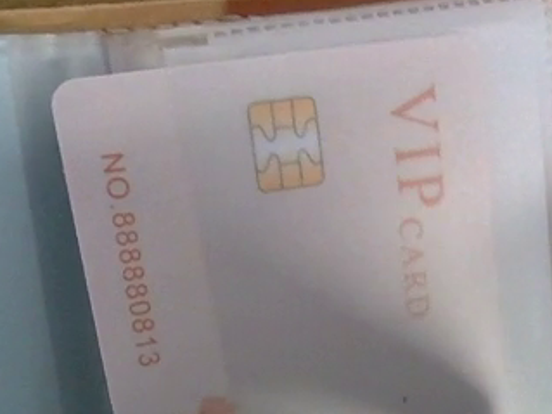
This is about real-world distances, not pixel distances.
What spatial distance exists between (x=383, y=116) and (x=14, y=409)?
6.5cm

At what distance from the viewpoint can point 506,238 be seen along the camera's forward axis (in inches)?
3.71

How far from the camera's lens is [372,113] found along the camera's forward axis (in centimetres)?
8.9

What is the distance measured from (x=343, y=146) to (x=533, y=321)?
0.126 ft

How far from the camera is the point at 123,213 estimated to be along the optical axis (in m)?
0.085

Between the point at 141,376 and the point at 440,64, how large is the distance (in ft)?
0.185

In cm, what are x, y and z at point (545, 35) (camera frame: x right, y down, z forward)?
(3.7, -2.4, 9.3)

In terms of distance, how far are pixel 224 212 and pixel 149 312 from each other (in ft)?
0.051

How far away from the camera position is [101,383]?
3.81 inches

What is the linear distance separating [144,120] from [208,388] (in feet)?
0.115

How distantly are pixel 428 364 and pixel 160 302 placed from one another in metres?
0.038

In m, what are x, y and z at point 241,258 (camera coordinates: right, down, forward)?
(-0.004, 0.007, 0.087)

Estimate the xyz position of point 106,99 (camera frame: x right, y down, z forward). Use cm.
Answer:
(-2.0, -1.3, 8.4)

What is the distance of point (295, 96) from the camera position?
0.087 metres

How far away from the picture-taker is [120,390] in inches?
3.40

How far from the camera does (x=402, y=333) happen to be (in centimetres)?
9.2

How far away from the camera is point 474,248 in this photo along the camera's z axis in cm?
9.3

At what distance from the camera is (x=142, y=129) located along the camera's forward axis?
85mm
